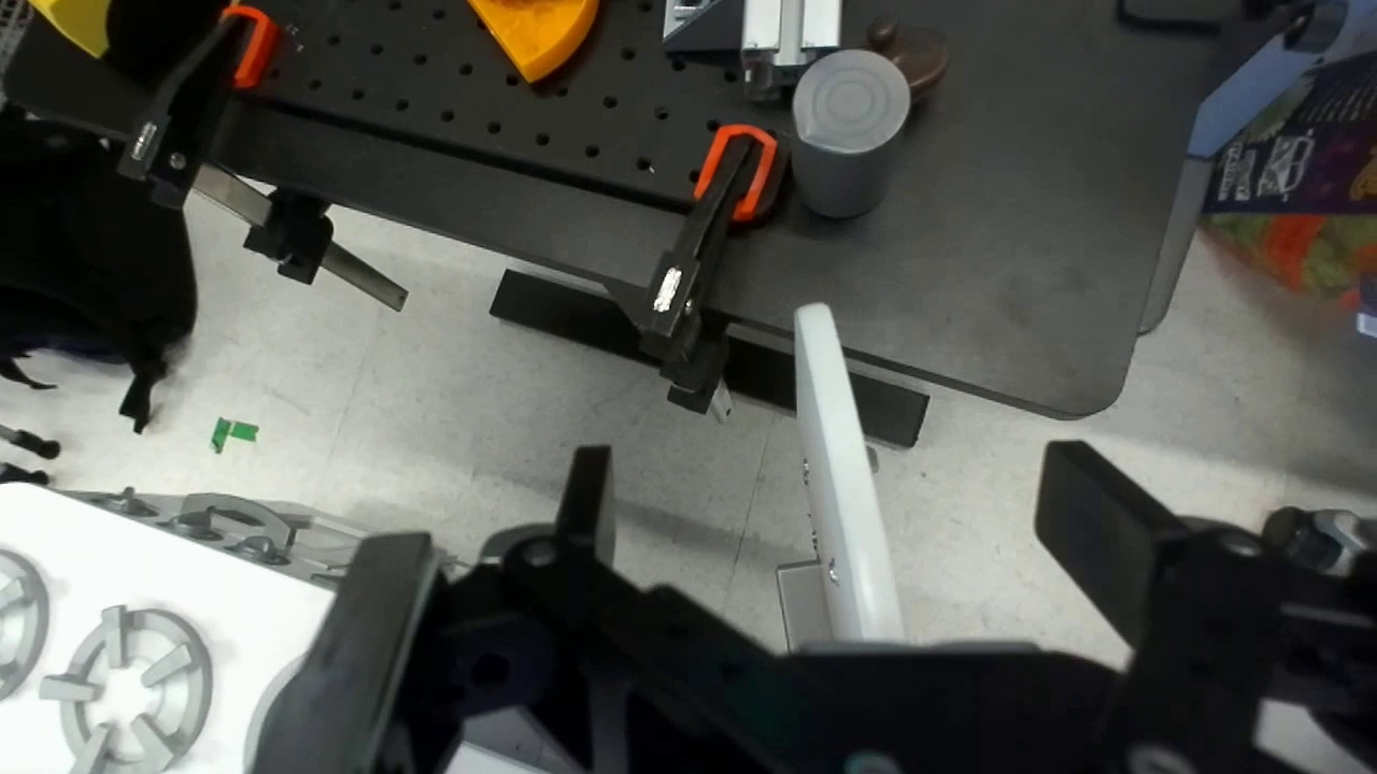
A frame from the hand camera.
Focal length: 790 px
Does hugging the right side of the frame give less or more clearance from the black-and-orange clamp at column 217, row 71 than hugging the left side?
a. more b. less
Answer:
a. more
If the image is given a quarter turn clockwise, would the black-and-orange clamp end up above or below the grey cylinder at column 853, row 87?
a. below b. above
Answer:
b. above
